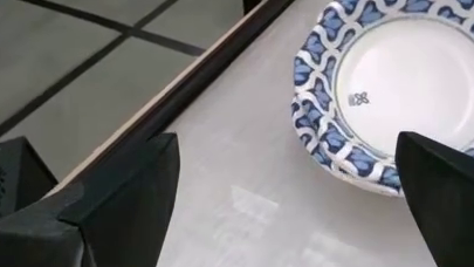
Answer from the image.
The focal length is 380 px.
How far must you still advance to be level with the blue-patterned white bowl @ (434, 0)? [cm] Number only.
23.3
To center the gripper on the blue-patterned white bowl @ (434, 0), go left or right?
right
